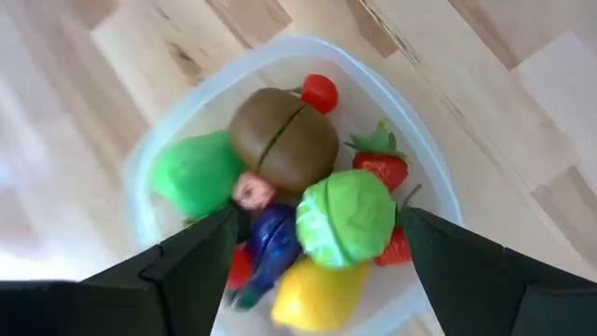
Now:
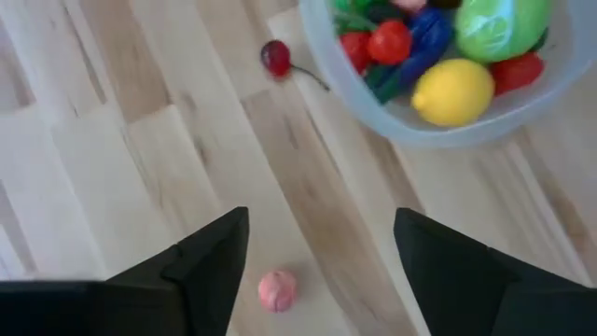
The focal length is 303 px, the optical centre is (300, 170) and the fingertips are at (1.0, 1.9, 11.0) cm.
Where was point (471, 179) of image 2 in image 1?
out of view
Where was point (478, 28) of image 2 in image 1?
[309, 250]
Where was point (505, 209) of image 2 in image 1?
out of view
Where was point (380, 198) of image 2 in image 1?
out of view
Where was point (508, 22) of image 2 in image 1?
[334, 250]
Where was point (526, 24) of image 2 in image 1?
[354, 245]
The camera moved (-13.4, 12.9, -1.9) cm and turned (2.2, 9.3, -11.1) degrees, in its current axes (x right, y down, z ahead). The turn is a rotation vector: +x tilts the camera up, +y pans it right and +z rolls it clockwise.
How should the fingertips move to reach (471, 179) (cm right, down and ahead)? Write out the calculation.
Same point in image 1: out of view, so can't triangulate
Estimated depth ≈ 22.1 cm
Right of the camera = (x − centre x) × depth ÷ focal length = (471 − 300) × 22.1 ÷ 303 = 12.5 cm
Down from the camera = (y − centre y) × depth ÷ focal length = (179 − 170) × 22.1 ÷ 303 = 0.7 cm
Offset = (right, down, depth) − fingertips = (12.5, 0.7, 22.1) − (1.0, 1.9, 11.0) = (11.5, -1.2, 11.1) cm
Between the fingers? no
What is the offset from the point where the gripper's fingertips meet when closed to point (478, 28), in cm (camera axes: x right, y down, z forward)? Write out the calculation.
Same point in image 1: (309, 250)
Lens distortion: small
Corrected for the turn = (309, 250) rotated by (-2.2, -9.3, 11.1) degrees = (243, 259)
Disparity in x = 243 − 478 = -235 px
Pixels from centre = 243 − 300 = -57 px
Depth = (focal length × move right − pixels from centre × move ahead) ÷ disparity = (303 × (-13.4) − (-57) × (-1.9)) ÷ (-235) = (-4060.2 − 108.3) ÷ (-235) = -4168.5 ÷ (-235) = 17.7 cm
Right of the camera = (x − centre x) × depth ÷ focal length = (478 − 300) × 17.7 ÷ 303 = 10.4 cm
Down from the camera = (y − centre y) × depth ÷ focal length = (28 − 170) × 17.7 ÷ 303 = -8.3 cm
Offset = (right, down, depth) − fingertips = (10.4, -8.3, 17.7) − (1.0, 1.9, 11.0) = (9.4, -10.2, 6.7) cm
Between the fingers? no
